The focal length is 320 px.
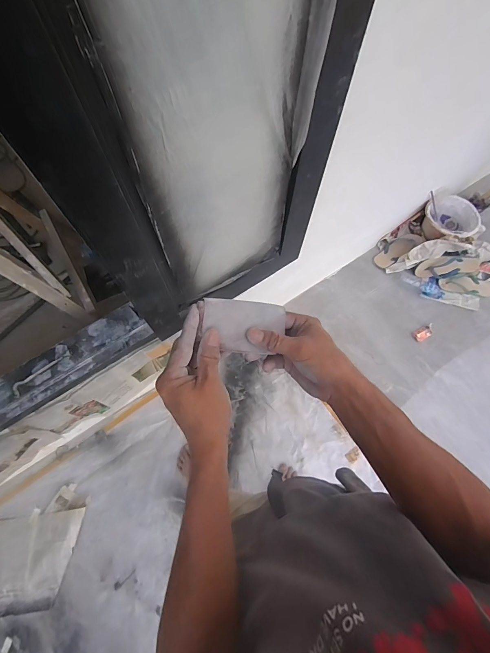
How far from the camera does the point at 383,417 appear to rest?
0.33 meters

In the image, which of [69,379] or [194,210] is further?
[69,379]

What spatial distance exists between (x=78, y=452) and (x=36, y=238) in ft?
3.34

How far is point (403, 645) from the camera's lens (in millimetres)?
205

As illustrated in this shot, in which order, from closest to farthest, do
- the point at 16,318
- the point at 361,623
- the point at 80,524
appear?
1. the point at 361,623
2. the point at 80,524
3. the point at 16,318

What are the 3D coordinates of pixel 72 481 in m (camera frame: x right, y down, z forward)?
(-0.685, 0.616, 1.262)

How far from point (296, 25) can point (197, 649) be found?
714mm

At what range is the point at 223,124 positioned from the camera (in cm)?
50.6

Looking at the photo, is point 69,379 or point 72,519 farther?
point 72,519

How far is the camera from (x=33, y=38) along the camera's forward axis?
0.981ft

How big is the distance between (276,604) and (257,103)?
2.107ft

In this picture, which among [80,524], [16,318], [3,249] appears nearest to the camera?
[3,249]

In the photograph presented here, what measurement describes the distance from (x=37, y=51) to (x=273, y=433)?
4.199 ft

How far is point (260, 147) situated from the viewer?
22.94 inches

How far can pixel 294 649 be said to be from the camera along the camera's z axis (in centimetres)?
25.4

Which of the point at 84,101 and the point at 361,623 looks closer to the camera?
the point at 361,623

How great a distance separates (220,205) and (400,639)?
0.67 metres

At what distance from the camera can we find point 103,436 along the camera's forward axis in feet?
4.31

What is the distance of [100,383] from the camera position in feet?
3.45

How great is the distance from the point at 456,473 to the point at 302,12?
0.59 m

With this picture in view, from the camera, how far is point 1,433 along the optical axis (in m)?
0.94

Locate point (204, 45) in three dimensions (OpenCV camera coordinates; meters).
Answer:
(-0.050, -0.345, 0.390)

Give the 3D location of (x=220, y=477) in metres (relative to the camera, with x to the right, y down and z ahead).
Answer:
(-0.025, 0.150, 0.315)
